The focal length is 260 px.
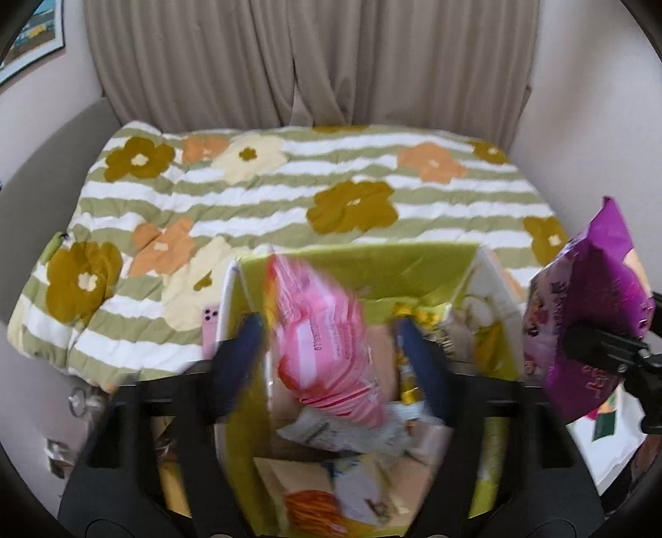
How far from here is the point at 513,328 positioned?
19.0cm

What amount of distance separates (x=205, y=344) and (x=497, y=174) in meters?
1.168

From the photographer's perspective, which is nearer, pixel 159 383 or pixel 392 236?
pixel 159 383

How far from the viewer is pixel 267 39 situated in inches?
29.44

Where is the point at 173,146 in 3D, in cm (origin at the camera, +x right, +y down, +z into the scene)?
(-65.2, -44.5, 84.1)

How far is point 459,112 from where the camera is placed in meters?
1.092

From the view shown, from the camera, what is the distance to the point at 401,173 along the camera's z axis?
831 mm

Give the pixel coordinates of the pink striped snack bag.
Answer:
(327, 344)

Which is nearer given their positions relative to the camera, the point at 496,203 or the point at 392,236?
the point at 392,236

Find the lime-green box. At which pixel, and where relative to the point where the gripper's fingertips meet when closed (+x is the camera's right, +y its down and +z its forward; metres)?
[414,259], offset (0.083, -0.030, 0.115)

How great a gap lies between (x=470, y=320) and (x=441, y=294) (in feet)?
0.164

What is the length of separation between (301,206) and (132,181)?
2.012 ft

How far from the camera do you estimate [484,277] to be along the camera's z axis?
0.233 meters

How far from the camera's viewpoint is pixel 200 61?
801 mm

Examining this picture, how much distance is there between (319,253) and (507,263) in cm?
63.5

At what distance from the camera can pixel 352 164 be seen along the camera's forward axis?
33.71 inches

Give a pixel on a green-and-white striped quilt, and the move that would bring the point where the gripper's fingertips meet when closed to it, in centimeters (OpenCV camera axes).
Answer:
(315, 182), offset (-5.2, -26.7, 67.5)

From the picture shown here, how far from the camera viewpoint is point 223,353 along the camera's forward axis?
0.081 meters

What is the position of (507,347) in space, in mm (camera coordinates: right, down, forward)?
(173, 92, 194)

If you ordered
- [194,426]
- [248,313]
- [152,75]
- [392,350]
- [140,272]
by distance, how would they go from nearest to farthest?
1. [194,426]
2. [248,313]
3. [392,350]
4. [140,272]
5. [152,75]
